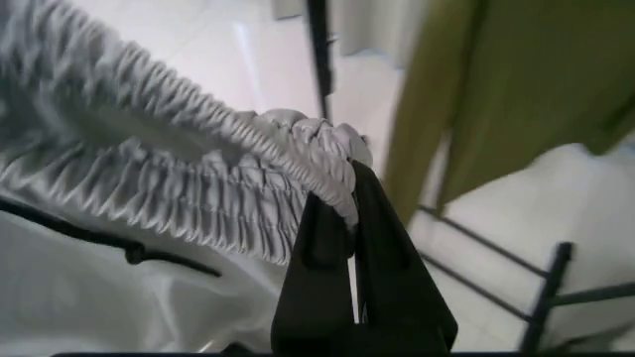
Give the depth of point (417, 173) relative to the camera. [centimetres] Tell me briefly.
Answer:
The distance between the lens and point (417, 173) is 41.7 centimetres.
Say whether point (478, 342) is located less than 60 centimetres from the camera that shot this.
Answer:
no
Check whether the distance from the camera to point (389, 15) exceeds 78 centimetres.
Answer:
yes
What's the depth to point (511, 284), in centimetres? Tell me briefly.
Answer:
The depth of point (511, 284) is 94.2 centimetres.
